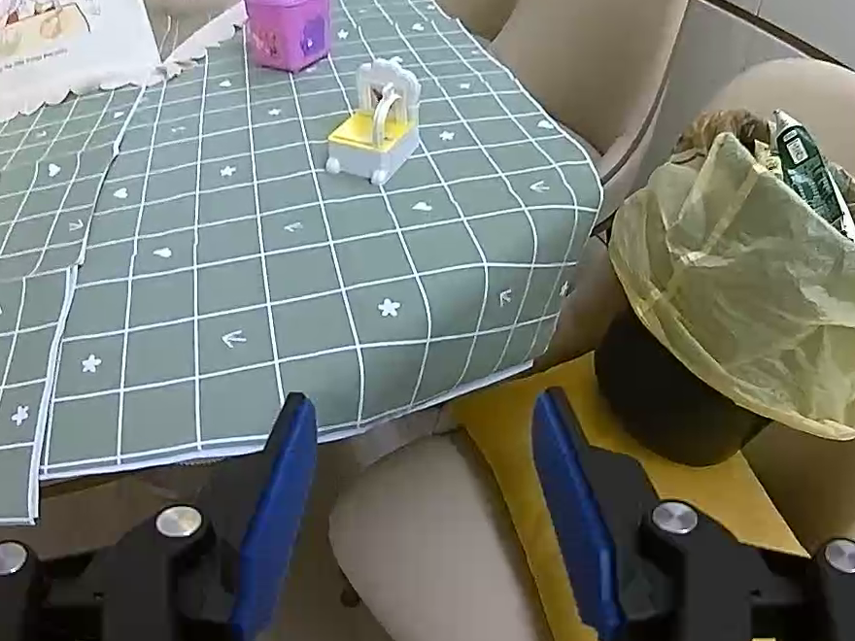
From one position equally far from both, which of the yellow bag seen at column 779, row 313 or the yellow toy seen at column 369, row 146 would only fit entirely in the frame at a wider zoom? the yellow bag
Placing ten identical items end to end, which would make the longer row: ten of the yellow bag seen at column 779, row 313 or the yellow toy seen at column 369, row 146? the yellow bag
